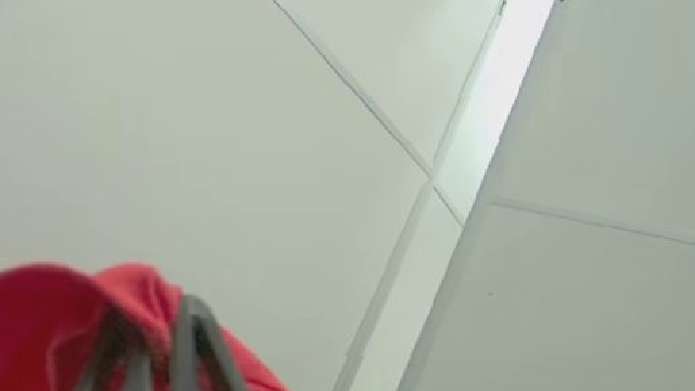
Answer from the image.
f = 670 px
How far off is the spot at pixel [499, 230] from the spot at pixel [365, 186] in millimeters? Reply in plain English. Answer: My estimate is 228 millimetres.
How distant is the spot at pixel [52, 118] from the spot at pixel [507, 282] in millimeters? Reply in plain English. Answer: Approximately 745 millimetres.
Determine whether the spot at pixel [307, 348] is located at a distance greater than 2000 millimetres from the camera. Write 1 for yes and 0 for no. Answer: 0
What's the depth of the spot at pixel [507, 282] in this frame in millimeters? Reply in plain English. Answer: About 1134 millimetres from the camera.
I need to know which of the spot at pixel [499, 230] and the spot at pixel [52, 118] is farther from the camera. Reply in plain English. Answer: I think the spot at pixel [499, 230].
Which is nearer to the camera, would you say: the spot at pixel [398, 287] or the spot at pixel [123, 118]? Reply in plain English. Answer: The spot at pixel [123, 118] is nearer the lens.
